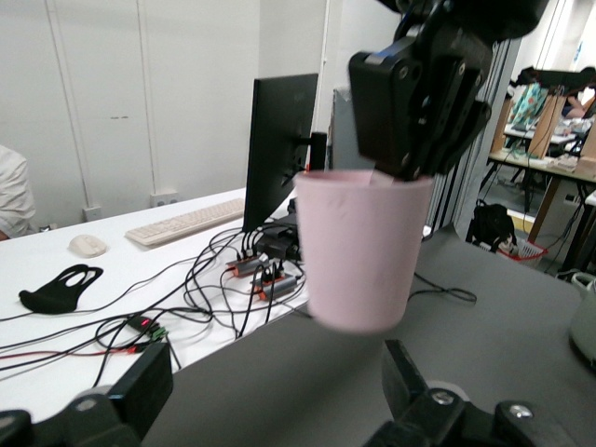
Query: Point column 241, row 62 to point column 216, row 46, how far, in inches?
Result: 8.3
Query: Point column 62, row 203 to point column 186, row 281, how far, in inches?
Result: 60.6
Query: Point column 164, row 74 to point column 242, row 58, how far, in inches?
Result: 22.1
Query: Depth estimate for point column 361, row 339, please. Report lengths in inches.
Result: 28.6
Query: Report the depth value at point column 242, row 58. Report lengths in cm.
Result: 239.8
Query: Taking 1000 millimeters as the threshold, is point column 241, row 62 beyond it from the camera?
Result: Yes
